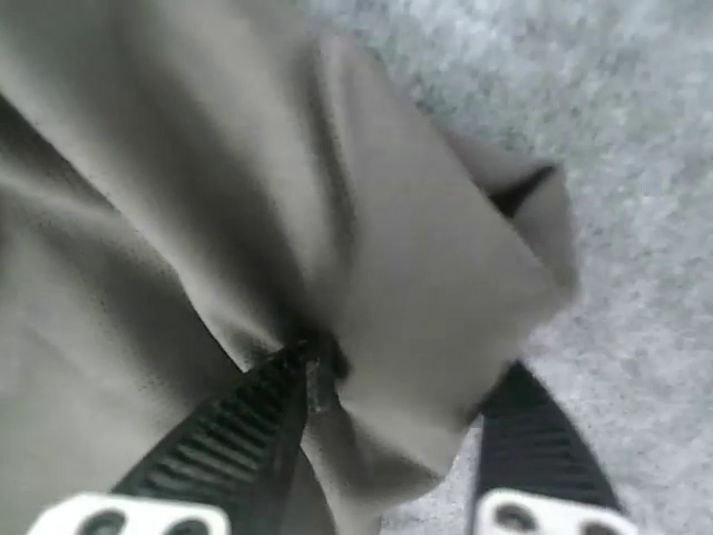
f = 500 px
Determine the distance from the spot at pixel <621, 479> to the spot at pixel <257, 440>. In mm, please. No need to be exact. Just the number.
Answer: 108
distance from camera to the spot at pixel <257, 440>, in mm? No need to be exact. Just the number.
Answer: 93
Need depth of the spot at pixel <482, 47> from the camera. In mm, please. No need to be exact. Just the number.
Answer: 84
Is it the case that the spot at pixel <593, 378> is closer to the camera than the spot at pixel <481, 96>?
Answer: no
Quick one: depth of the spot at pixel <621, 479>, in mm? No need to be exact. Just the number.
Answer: 142
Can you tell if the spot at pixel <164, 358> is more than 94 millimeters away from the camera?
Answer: yes
